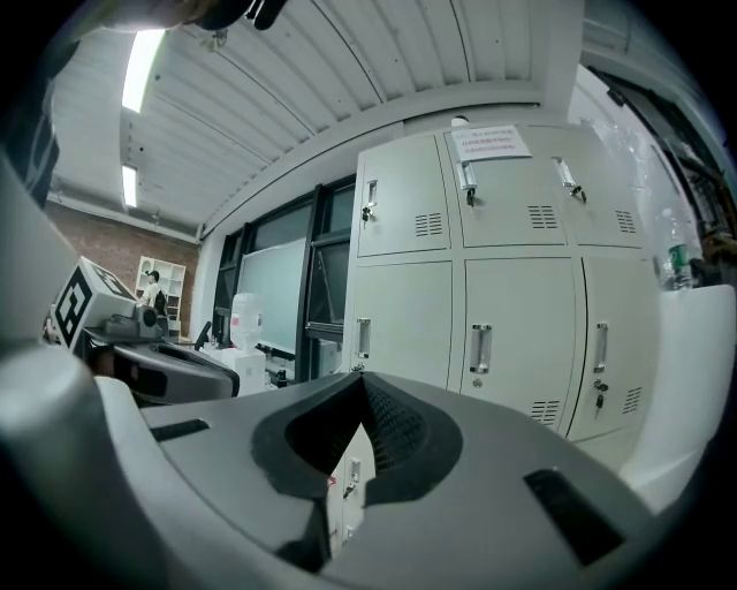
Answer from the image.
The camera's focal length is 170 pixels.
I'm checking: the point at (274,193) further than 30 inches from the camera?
yes

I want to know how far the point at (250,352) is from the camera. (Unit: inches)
49 inches

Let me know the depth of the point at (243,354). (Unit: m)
1.16 meters

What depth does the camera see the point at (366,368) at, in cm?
45 centimeters

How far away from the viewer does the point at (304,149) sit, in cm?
148 centimeters

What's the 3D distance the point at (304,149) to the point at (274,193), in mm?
716 millimeters

